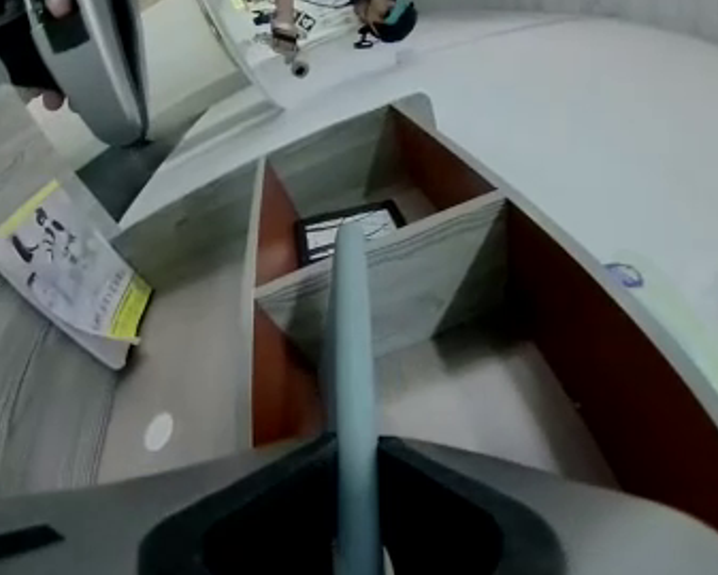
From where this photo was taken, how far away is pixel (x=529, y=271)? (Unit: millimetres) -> 231 mm
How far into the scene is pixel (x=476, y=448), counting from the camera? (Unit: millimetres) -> 234 mm
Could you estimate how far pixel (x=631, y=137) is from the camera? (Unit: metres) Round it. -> 0.43 m
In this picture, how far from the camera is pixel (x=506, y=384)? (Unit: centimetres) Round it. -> 26 cm
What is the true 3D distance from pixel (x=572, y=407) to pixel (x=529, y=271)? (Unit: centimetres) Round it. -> 12 cm
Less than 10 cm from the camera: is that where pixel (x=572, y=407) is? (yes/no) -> no
